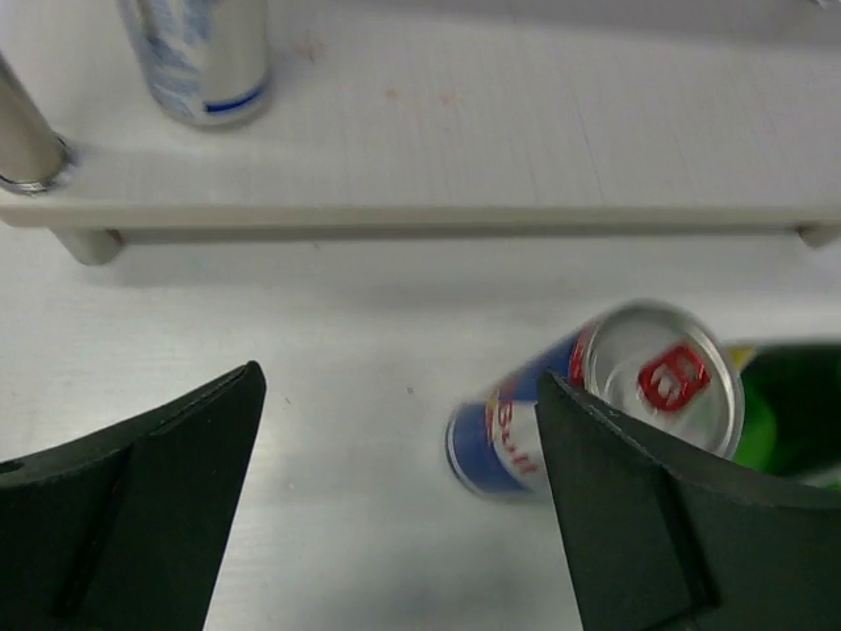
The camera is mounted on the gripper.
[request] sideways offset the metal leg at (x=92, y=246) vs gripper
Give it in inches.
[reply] 6.0 inches to the left, approximately.
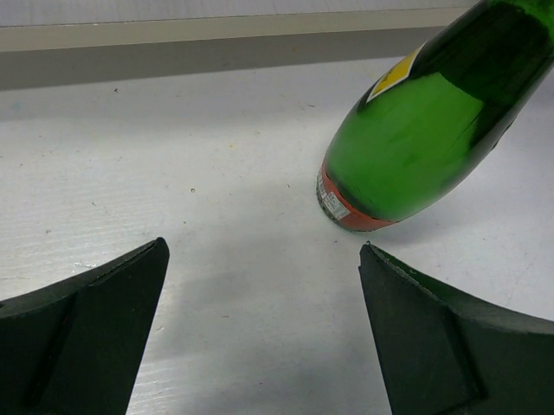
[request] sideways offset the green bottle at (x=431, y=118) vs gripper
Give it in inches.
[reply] 2.7 inches to the right, approximately.
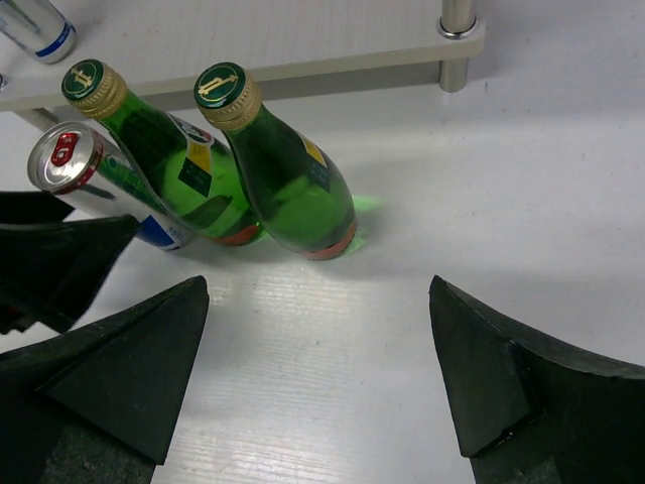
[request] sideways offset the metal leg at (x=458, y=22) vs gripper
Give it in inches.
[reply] 3.8 inches to the right, approximately.
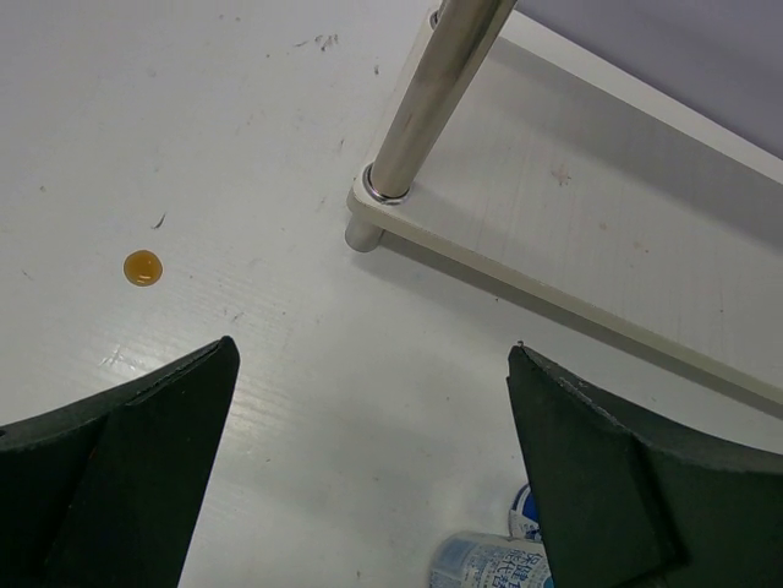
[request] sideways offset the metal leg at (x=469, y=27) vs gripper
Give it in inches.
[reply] 1.4 inches to the right, approximately.
